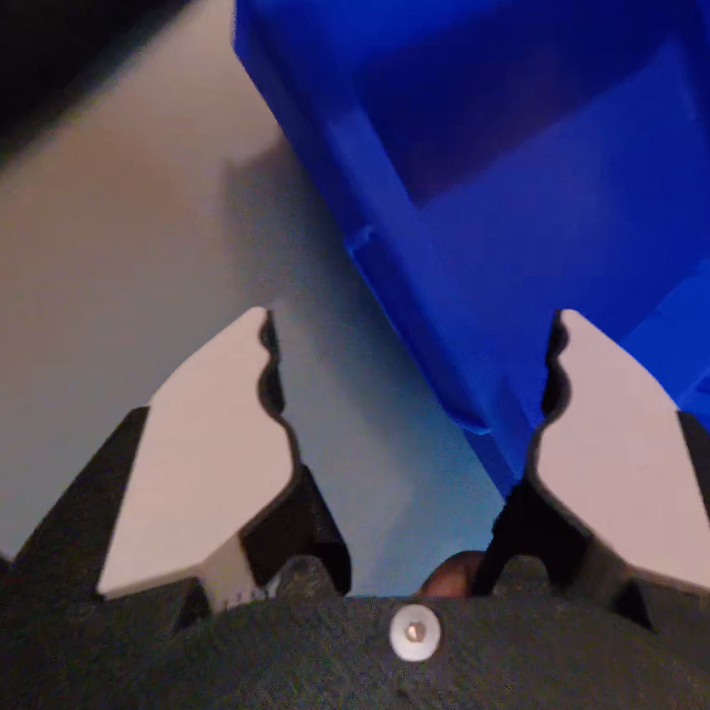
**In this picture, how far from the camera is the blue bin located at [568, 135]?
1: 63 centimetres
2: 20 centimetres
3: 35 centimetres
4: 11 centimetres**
2

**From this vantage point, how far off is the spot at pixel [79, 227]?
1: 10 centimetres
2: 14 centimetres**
2

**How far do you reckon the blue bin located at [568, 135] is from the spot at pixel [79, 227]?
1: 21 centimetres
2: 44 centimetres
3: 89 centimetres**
1

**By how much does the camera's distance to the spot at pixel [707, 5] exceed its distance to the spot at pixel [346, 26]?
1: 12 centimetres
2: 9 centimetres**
2

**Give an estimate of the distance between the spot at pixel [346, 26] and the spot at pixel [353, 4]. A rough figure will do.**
1 centimetre

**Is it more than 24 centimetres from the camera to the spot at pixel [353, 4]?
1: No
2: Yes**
1

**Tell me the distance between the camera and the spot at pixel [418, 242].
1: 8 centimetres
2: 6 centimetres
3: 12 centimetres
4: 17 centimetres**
3

